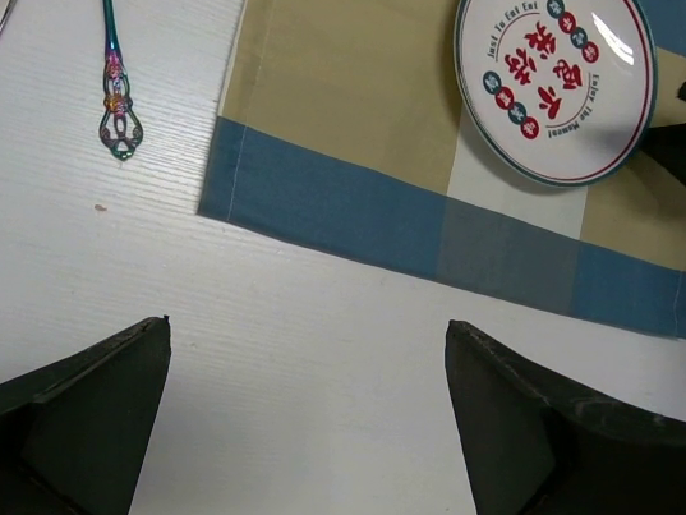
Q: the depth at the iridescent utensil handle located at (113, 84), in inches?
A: Roughly 12.1 in from the viewpoint.
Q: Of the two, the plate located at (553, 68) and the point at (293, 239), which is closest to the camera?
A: The point at (293, 239) is nearer.
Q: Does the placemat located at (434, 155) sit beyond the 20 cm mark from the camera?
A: Yes.
